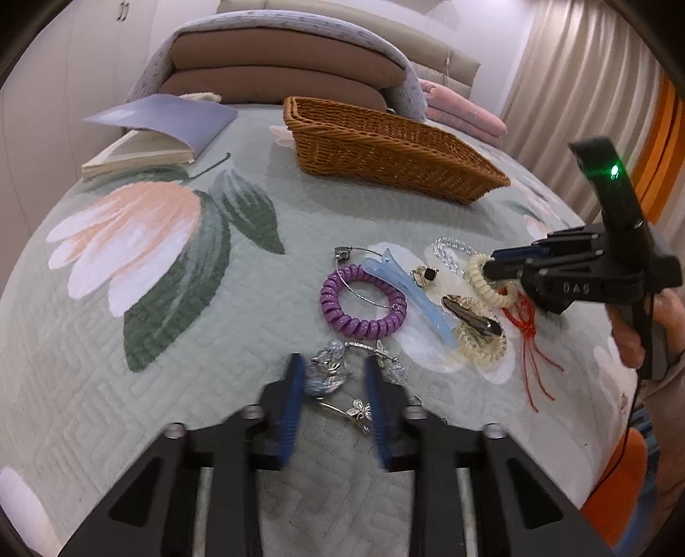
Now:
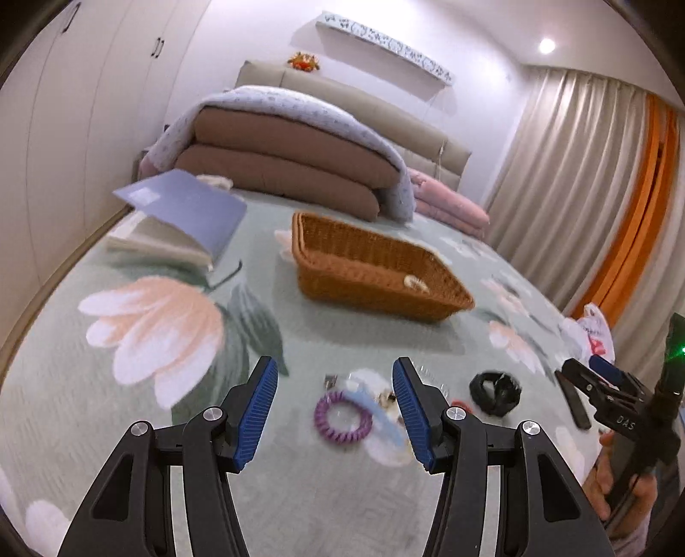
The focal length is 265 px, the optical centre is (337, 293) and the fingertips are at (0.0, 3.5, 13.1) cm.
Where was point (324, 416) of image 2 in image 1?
[336, 299]
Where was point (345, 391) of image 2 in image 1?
[364, 264]
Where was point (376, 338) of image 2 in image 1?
[400, 212]
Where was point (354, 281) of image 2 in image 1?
[363, 139]
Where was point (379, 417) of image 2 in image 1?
[415, 299]
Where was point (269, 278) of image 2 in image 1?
[262, 163]
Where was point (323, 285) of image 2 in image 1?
[326, 151]
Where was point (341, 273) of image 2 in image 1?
[347, 131]
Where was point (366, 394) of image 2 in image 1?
[394, 264]
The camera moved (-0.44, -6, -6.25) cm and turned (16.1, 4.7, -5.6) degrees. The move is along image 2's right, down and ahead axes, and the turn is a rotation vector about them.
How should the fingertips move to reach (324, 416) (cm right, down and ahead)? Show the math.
Same point in image 1: (336, 299)
Lens distortion: too large to triangulate
Depth ≈ 20.7 cm
Right of the camera ≈ -1.1 cm
Down from the camera ≈ 10.4 cm
From the fingertips = (right, down, depth) − fingertips = (-1.1, 10.4, 20.7) − (0.0, 3.5, 13.1) = (-1.1, 6.9, 7.6) cm
Between the fingers? no
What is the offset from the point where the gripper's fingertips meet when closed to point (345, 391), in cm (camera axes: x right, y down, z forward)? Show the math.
Same point in image 1: (364, 264)
Lens distortion: too large to triangulate
Depth ≈ 23.0 cm
Right of the camera ≈ 0.7 cm
Down from the camera ≈ 8.9 cm
From the fingertips = (right, down, depth) − fingertips = (0.7, 8.9, 23.0) − (0.0, 3.5, 13.1) = (0.7, 5.4, 9.9) cm
Between the fingers? no
